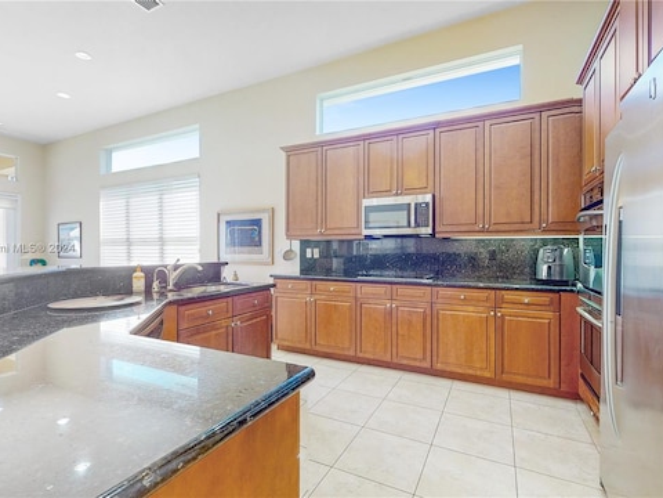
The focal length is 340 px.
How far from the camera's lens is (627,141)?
1.25 m

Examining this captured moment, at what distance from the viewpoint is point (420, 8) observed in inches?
121

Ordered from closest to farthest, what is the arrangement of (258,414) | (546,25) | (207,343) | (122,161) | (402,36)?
(258,414) < (207,343) < (546,25) < (402,36) < (122,161)

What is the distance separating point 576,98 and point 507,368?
2.23 m

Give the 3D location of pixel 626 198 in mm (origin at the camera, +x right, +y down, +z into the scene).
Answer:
(1117, -191, 1240)

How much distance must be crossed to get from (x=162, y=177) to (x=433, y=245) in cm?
437

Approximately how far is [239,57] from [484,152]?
9.59ft

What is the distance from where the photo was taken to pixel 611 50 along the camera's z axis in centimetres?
197

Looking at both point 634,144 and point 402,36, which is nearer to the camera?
point 634,144

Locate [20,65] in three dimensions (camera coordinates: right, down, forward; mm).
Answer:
(-3677, -2165, 4056)

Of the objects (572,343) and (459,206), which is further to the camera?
(459,206)

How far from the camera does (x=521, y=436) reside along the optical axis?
2.04 meters

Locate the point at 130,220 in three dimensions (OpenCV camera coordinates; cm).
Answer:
(-337, -48, 572)

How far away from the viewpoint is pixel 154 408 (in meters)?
0.63

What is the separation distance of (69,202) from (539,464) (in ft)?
26.1

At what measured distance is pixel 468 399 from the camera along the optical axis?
255cm

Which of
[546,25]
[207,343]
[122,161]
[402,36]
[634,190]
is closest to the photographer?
[634,190]

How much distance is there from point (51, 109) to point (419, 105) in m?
5.58

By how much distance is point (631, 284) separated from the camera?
45.8 inches

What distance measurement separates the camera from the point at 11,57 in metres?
3.87

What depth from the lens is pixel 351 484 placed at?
167cm

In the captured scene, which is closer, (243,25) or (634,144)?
(634,144)

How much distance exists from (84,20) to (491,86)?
3983 mm
